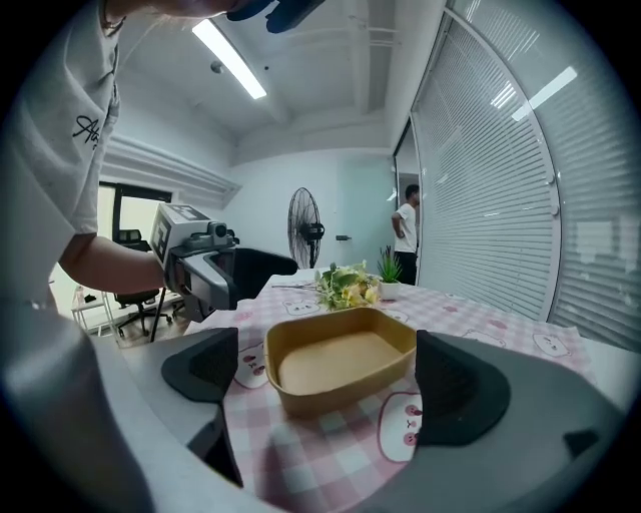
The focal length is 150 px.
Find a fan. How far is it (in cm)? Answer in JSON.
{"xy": [305, 230], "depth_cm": 138.5}
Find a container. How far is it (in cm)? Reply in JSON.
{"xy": [326, 362], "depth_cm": 16.9}
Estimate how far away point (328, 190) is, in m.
2.310
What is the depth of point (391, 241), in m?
2.205
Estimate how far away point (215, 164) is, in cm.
230.8
